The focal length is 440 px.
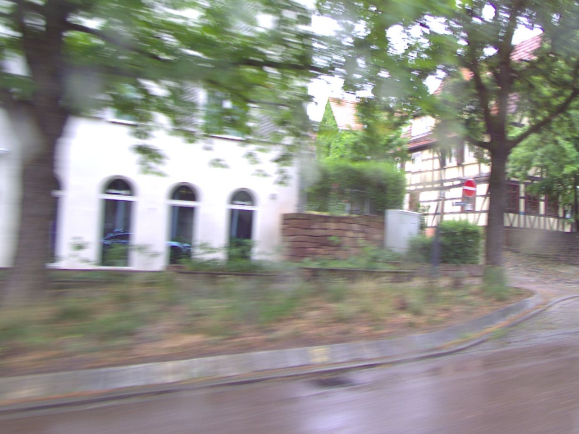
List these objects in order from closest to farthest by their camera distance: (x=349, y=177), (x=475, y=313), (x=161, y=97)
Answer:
1. (x=161, y=97)
2. (x=475, y=313)
3. (x=349, y=177)

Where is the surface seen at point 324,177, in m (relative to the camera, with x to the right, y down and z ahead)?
(1.13, -1.19, 13.95)

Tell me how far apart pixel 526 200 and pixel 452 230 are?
13267mm

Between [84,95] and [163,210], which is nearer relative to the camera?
[84,95]

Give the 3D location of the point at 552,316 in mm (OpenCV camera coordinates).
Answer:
(4884, 1766, 7878)

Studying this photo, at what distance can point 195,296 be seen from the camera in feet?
21.2

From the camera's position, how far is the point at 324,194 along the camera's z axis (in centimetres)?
1414

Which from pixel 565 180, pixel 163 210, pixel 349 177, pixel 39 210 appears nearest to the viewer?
pixel 39 210

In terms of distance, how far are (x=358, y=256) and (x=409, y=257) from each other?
7.01 ft

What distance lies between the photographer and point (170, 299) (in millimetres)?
6289

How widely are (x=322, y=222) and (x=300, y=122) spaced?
508cm

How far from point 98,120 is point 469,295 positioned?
10.2 meters

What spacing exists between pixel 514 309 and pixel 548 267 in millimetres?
10083

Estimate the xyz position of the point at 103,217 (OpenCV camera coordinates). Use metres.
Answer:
(-4.97, 0.02, 12.30)

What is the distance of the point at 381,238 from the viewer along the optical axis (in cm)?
1483

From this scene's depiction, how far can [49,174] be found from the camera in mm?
6270

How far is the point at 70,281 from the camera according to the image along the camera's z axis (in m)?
9.66

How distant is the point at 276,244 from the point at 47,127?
661 centimetres

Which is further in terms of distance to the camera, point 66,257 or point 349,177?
point 349,177

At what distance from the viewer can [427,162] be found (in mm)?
25566

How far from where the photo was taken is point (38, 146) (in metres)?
6.19

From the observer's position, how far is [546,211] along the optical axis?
22.3m

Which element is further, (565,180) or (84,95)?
(565,180)
